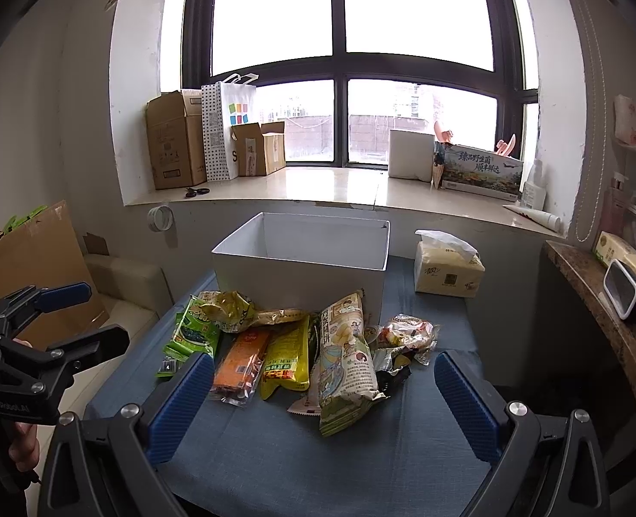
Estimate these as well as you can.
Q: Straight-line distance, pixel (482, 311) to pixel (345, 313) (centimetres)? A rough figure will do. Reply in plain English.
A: The distance separating pixel (482, 311) and pixel (345, 313) is roughly 54cm.
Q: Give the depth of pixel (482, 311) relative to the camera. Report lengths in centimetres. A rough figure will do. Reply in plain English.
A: The estimated depth of pixel (482, 311) from the camera is 64cm.
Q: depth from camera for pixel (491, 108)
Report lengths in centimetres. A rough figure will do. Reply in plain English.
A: Seen from the camera, pixel (491, 108) lies at a depth of 84cm.
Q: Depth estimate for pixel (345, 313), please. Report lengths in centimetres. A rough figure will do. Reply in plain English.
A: The estimated depth of pixel (345, 313) from the camera is 33cm.
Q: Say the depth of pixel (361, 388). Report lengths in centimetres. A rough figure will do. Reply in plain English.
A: Pixel (361, 388) lies at roughly 23cm from the camera.
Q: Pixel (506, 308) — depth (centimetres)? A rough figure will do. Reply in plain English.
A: The distance between the lens and pixel (506, 308) is 62cm.
